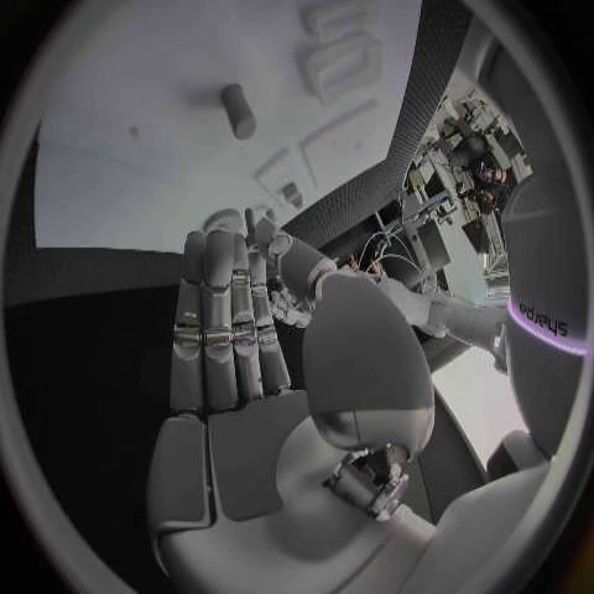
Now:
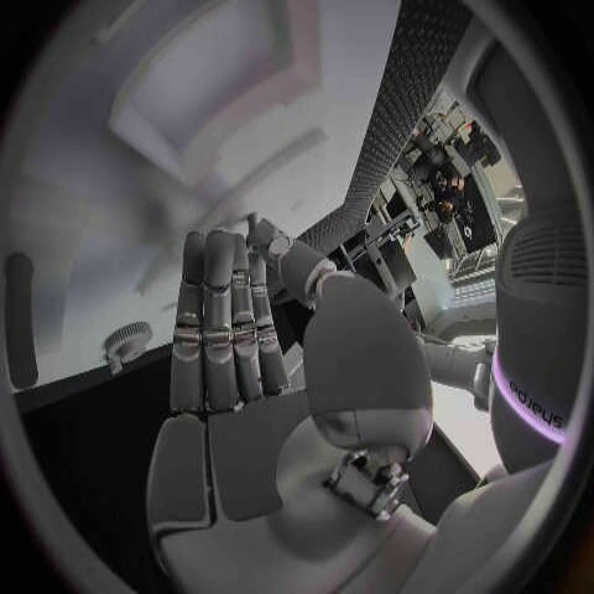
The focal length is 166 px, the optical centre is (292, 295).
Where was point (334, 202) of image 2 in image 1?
[378, 158]
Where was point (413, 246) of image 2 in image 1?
[450, 233]
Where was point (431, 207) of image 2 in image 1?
[471, 195]
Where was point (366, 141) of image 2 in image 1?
[401, 115]
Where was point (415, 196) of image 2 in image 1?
[454, 181]
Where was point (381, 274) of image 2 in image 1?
[416, 250]
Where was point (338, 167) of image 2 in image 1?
[383, 130]
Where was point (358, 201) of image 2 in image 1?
[396, 163]
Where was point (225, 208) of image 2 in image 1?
[322, 138]
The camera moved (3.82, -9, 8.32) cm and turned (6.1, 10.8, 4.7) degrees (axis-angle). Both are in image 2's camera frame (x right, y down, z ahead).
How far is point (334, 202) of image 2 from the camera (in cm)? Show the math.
In image 1: (378, 158)
Lens distortion: too large to triangulate
Depth ≈ 22.8 cm
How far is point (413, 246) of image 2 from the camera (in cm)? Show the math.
In image 1: (450, 233)
Lens distortion: too large to triangulate
Depth ≈ 278.3 cm
